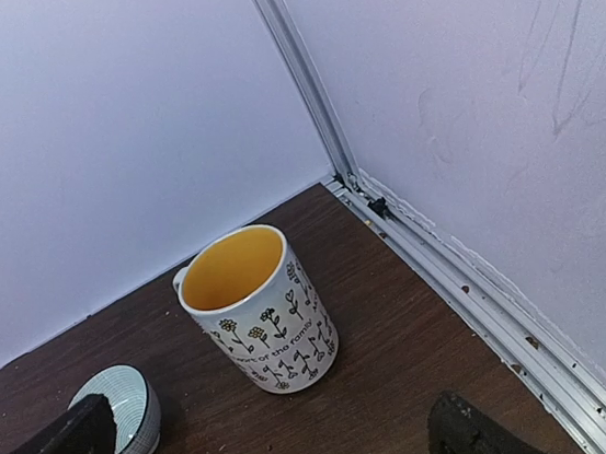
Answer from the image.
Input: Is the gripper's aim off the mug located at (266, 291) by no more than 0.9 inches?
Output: no
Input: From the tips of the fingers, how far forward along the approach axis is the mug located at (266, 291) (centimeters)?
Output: 13.0
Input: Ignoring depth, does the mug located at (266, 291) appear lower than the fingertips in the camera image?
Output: no
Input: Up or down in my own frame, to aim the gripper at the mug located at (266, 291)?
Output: down
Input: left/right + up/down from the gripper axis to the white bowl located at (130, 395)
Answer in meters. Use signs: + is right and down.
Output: -0.134, 0.201
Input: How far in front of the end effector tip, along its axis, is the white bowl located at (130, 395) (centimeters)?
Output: 16.4
